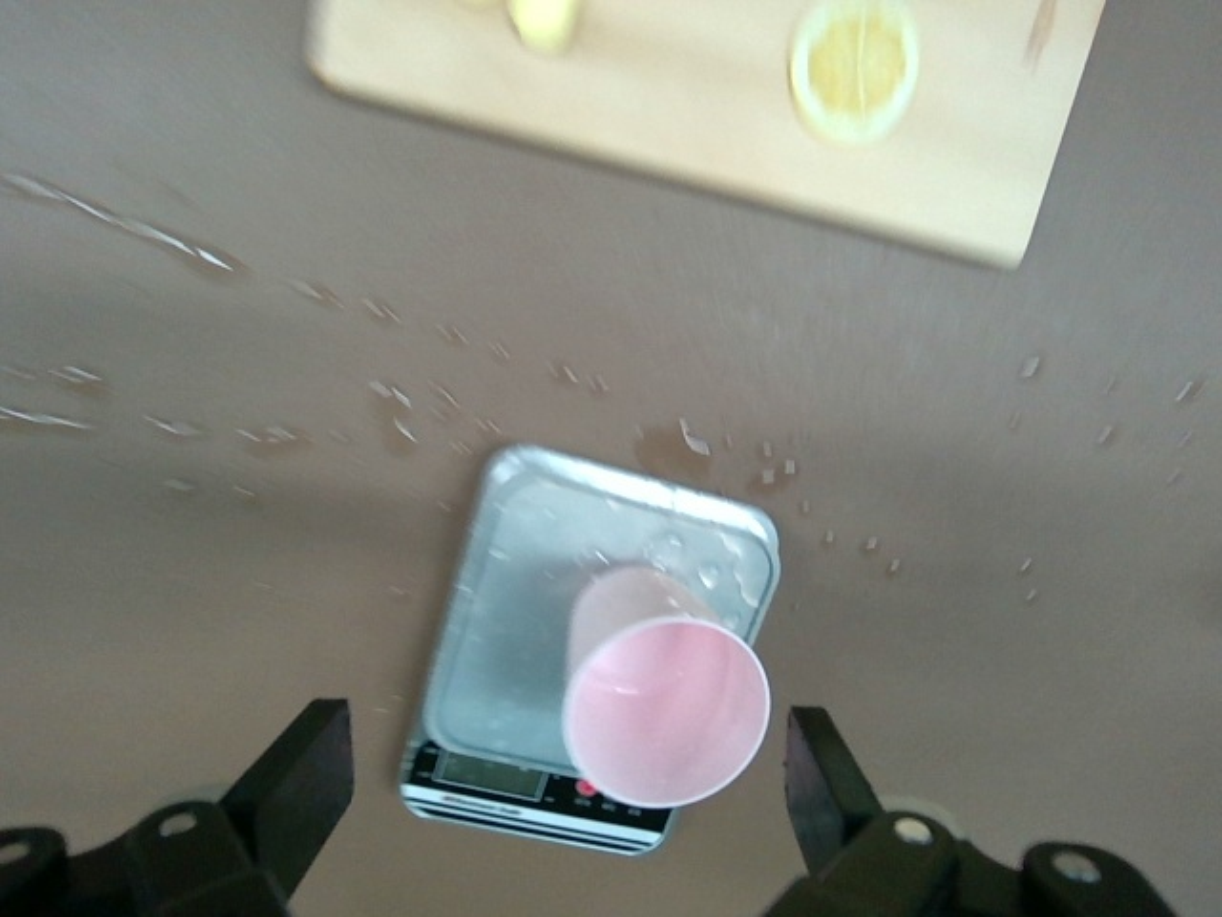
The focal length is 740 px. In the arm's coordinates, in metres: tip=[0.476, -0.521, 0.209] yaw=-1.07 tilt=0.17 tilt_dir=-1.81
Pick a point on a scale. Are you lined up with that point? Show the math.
Scale: pixel (558, 520)
Going straight down, the gripper lands at: (544, 528)
Offset right in the image ≈ 0.006 m
Offset up in the image ≈ 0.003 m
Image right, in the arm's axes = (cos(yaw), sin(yaw)) = (cos(-1.07), sin(-1.07)) = (0.480, -0.877)
Image up, in the arm's axes = (-sin(yaw), cos(yaw)) = (0.877, 0.480)
Move = offset right × image right + offset up × image up = 0.006 × (0.480, -0.877) + 0.003 × (0.877, 0.480) = (0.006, -0.004) m
Goal = tip + move = (0.476, -0.521) + (0.006, -0.004) = (0.482, -0.525) m
Length of the move = √(0.006² + (-0.004)²) = 0.007 m
Lined up (within 0.02 m)? 0.007 < 0.02, so yes
